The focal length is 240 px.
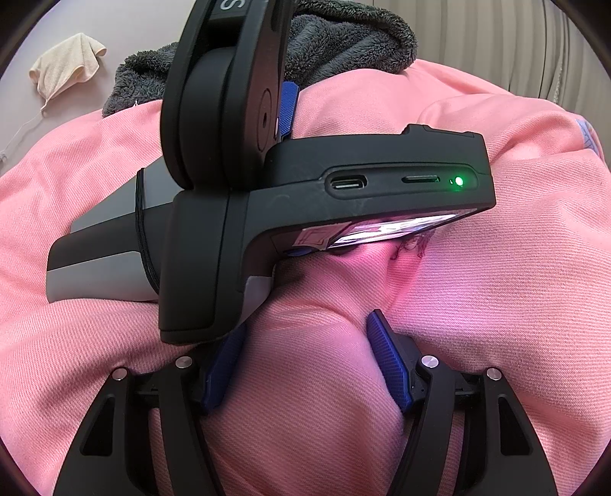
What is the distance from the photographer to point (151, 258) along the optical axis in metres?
0.084

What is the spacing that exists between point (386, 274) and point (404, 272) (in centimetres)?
1.4

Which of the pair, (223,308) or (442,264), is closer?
(223,308)

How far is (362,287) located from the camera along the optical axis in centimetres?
12.9

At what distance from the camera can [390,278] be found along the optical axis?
0.453ft

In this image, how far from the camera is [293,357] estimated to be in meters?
0.101

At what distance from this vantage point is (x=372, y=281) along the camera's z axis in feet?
0.427

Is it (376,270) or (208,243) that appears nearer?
(208,243)

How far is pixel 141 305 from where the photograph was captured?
9.4 cm

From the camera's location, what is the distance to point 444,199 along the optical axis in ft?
0.202

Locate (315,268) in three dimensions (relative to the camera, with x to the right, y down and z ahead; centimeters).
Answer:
(0.5, 0.7, 12.4)

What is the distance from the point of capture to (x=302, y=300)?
0.119m

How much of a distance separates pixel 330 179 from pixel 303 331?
7.7cm

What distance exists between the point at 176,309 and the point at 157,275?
0.124ft

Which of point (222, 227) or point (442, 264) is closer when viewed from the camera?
point (222, 227)

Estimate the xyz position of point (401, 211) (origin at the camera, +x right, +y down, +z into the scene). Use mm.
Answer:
(27, -13, 62)

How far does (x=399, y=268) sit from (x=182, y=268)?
0.398 ft
